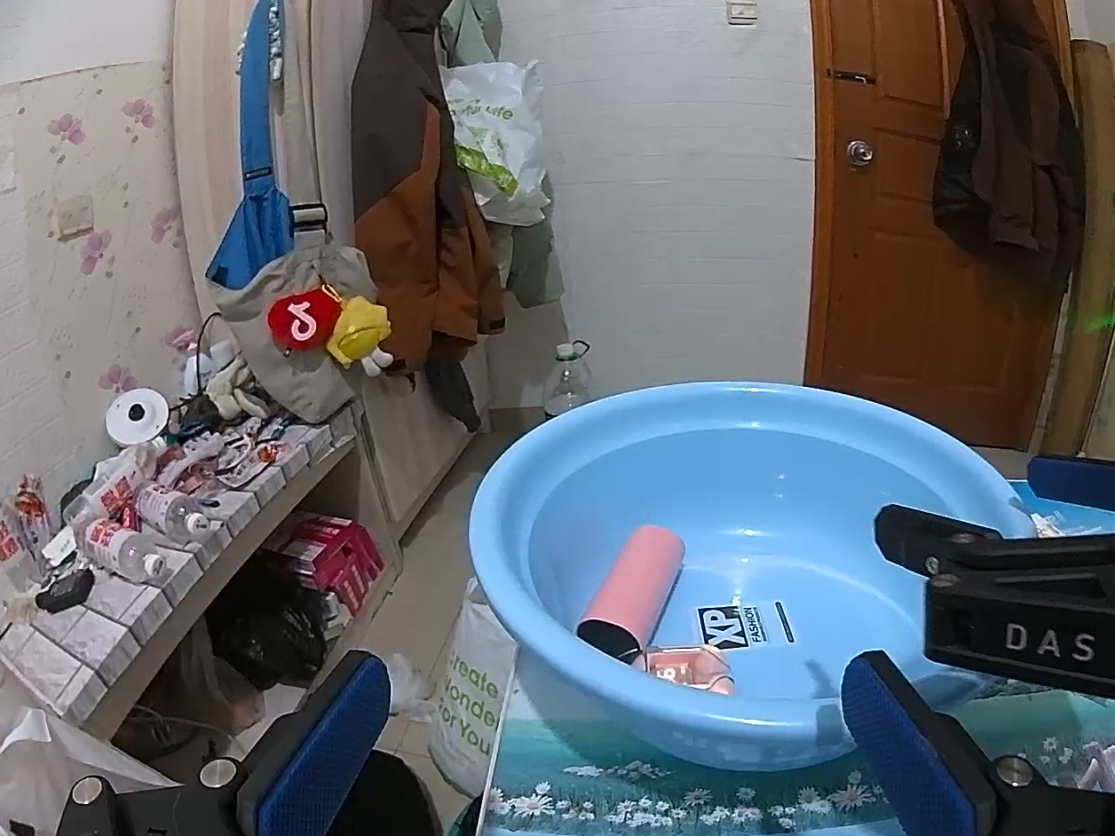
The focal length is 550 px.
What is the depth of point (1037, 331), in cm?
133.4
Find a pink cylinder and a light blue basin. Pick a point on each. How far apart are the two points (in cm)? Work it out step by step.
Pink cylinder: at (618, 622), depth ≈ 25.7 cm
Light blue basin: at (771, 482), depth ≈ 33.8 cm
Offset across the image ≈ 12.0 cm
Depth offset = 33.8 − 25.7 = 8.1 cm
Straight-line distance = √(offset across the image² + depth offset²) = √(12.0² + 8.1²) = 14.5 cm
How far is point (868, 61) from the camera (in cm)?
102.5
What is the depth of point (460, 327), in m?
1.008
